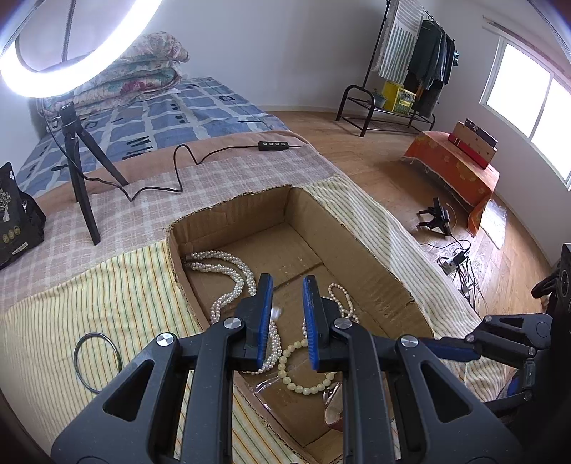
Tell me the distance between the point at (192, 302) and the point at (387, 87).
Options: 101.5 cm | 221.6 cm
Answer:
221.6 cm
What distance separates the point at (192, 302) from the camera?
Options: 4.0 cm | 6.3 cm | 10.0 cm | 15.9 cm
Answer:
15.9 cm
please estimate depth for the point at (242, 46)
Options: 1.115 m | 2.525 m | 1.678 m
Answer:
1.115 m
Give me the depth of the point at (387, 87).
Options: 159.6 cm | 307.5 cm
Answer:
159.6 cm
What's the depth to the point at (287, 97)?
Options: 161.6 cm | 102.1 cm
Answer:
161.6 cm
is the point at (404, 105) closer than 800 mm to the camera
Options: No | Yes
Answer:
No
